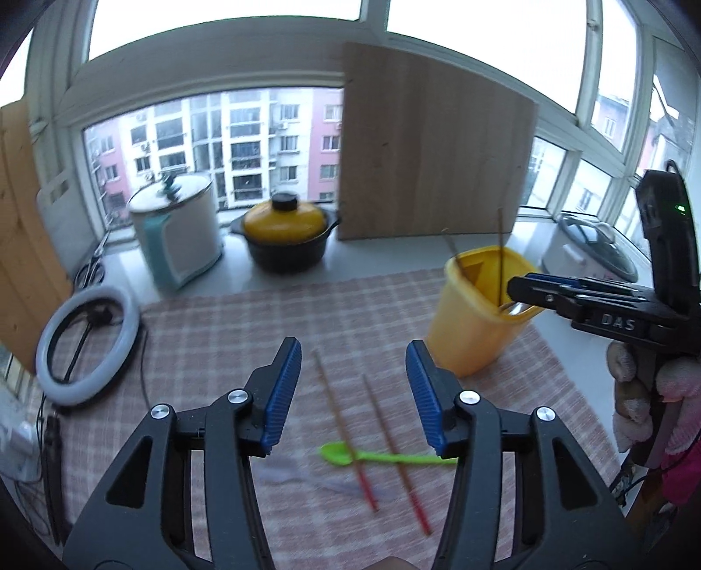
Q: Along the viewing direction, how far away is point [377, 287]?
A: 18.4 inches
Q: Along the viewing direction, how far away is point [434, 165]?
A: 21.2 inches
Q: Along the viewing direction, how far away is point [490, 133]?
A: 20.6 inches
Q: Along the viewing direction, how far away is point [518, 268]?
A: 13.2 inches
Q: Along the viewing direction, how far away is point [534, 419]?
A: 2.4 inches
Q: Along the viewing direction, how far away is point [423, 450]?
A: 10.1 inches
